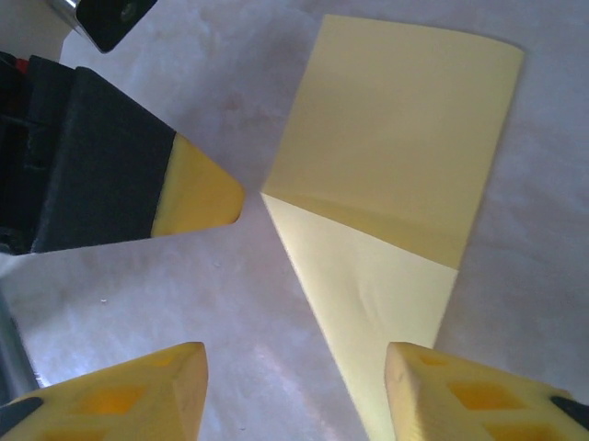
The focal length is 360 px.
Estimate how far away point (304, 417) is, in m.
0.18
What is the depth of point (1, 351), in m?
0.32
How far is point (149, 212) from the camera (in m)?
0.12
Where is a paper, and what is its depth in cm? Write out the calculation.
Pixel: (373, 188)
Edge pixels: (265, 186), (464, 249)
Apparent size = sqrt((464 - 265)^2 + (249 - 186)^2) = 209 px
Physical size: about 11.6 cm
Depth = focal length * physical size / apparent size = 360 * 11.6 / 209 = 20.0 cm
